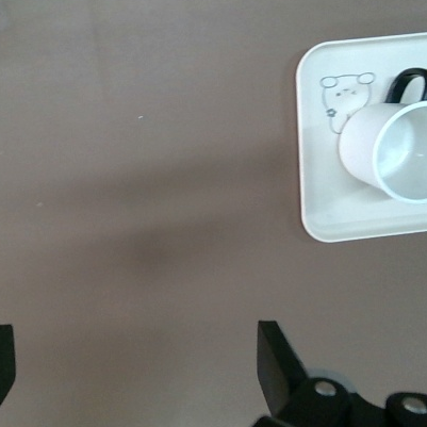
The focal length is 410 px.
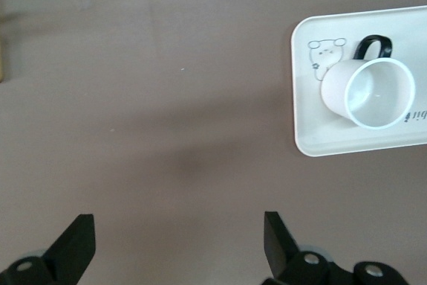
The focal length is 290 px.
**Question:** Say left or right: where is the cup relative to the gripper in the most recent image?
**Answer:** right

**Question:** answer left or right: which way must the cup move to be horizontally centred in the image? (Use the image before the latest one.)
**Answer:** left

